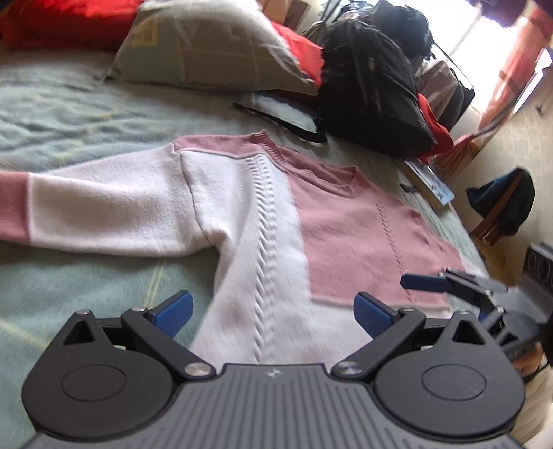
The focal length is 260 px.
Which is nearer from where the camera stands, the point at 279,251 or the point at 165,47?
the point at 279,251

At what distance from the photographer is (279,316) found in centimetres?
20.6

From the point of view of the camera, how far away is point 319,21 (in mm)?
1379

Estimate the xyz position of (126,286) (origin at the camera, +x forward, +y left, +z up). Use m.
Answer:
(0.173, 0.113, -0.041)

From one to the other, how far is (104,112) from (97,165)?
14.1 cm

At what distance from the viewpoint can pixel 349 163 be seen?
51.3 centimetres

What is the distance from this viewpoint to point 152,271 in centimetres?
19.0

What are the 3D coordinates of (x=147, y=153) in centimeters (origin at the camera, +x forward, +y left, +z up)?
(26.7, 14.9, 9.4)

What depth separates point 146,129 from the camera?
1.000 ft

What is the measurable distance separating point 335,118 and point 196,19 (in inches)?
15.51

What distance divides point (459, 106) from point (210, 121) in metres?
2.03

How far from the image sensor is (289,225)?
0.935 ft

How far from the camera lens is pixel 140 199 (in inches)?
8.31

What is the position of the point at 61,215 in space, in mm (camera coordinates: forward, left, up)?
(160, 176, 15)

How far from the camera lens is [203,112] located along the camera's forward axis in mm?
397

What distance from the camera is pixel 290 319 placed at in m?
0.21

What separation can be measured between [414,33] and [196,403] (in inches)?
75.42

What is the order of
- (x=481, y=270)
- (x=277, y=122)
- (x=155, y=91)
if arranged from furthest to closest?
(x=481, y=270)
(x=277, y=122)
(x=155, y=91)

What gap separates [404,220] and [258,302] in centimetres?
36.6

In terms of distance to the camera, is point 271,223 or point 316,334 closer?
point 316,334

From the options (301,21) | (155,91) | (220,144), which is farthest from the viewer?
(301,21)

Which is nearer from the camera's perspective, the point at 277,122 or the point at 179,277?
the point at 179,277

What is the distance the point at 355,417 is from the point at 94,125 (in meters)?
0.39
